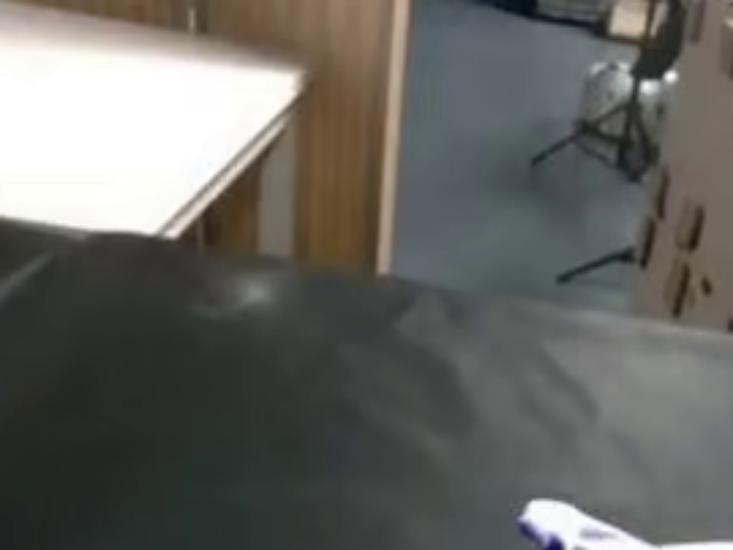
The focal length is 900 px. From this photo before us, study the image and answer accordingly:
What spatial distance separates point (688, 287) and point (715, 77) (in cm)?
36.3

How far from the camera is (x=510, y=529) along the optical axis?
0.385 m

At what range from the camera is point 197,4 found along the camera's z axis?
1.394 m

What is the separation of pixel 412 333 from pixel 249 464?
150 millimetres

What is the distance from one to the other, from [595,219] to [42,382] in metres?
2.741

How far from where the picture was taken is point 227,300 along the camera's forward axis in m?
0.551

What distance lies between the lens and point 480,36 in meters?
5.357

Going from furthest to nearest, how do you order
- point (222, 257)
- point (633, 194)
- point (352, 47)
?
point (633, 194) > point (352, 47) > point (222, 257)

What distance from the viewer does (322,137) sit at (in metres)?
1.152

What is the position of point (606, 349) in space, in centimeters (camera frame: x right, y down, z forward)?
(14.5, 4.5, 52.7)

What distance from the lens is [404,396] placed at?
0.474 metres

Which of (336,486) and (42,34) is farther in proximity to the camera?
(42,34)

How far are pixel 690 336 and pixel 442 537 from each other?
25.8 cm

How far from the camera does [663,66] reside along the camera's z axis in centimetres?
374.7

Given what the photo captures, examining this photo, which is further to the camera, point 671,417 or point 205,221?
point 205,221

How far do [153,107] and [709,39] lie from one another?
103.6 centimetres

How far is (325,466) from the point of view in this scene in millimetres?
417

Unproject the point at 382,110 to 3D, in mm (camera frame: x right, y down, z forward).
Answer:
(23, -185, 1048)

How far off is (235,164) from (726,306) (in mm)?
843

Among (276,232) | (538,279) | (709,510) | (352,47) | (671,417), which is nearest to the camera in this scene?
(709,510)

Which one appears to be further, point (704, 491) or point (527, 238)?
point (527, 238)

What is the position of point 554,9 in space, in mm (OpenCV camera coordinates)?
(1279, -1783, 6071)

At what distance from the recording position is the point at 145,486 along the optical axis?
40.0cm
